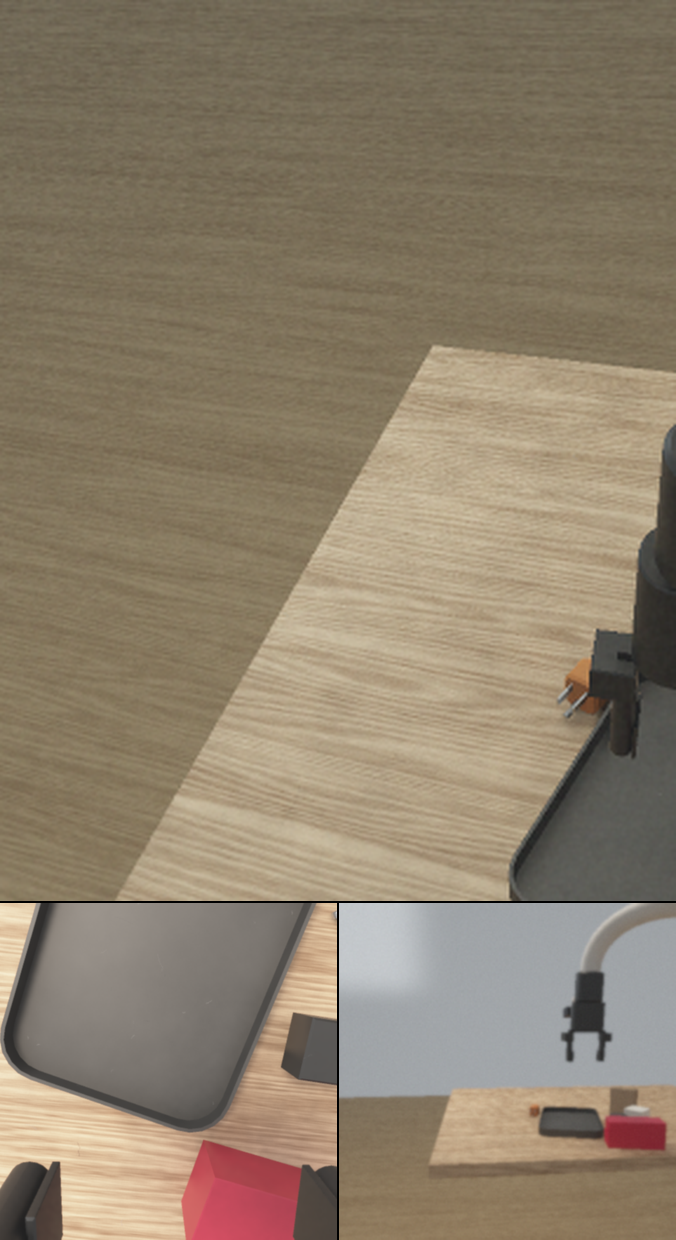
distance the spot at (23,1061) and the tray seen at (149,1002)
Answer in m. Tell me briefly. Looks like 0.093 meters.
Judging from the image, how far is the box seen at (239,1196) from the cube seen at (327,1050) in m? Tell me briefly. Looks like 0.101 meters.
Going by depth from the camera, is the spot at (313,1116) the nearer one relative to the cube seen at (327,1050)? no
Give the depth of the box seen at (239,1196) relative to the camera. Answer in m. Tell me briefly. It's about 0.242 meters away.
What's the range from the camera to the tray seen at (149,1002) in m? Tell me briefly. Roughly 0.270 meters.
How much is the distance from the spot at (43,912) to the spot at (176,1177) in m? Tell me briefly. Roughly 0.200 meters in a straight line.
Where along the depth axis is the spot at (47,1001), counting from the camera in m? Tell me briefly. That's 0.267 meters.
